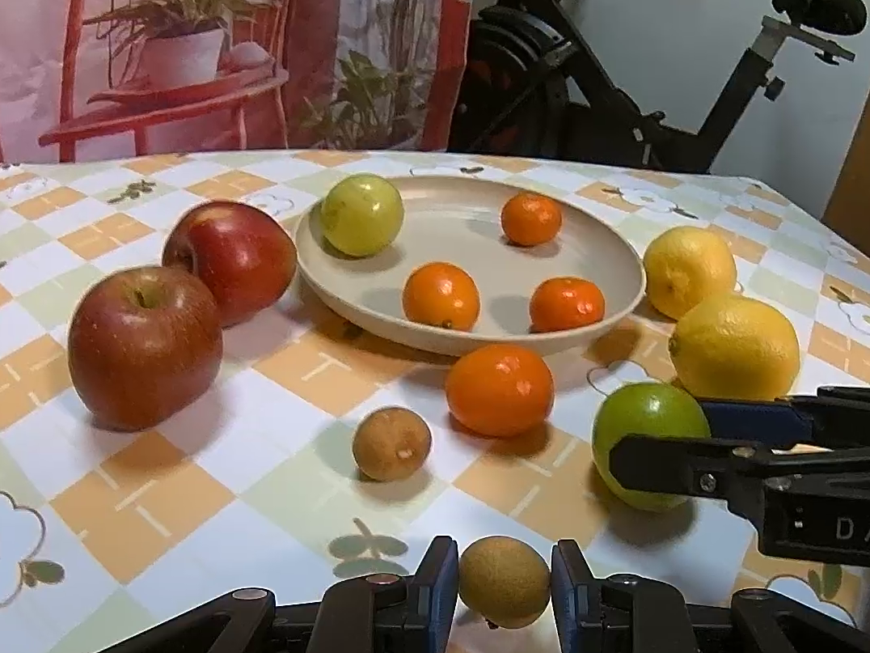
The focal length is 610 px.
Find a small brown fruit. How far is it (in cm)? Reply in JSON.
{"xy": [393, 441], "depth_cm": 21.0}
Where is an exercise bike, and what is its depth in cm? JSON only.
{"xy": [523, 46], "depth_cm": 123.8}
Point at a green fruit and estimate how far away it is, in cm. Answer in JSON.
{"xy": [361, 214], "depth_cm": 31.6}
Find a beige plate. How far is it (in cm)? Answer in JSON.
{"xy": [452, 214], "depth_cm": 39.6}
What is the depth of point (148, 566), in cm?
17.6
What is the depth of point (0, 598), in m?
0.148
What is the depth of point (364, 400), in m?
0.256
